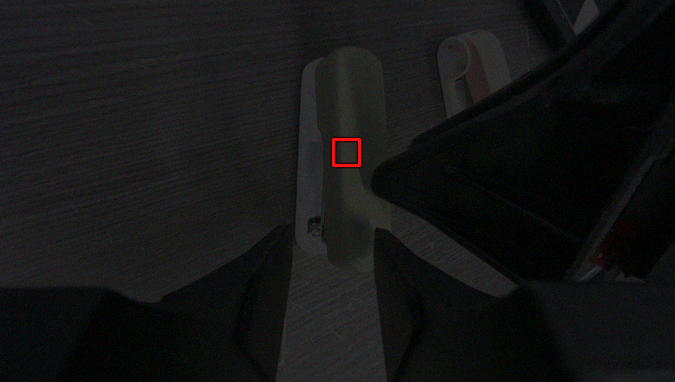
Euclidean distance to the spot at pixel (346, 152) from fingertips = 3.7 cm
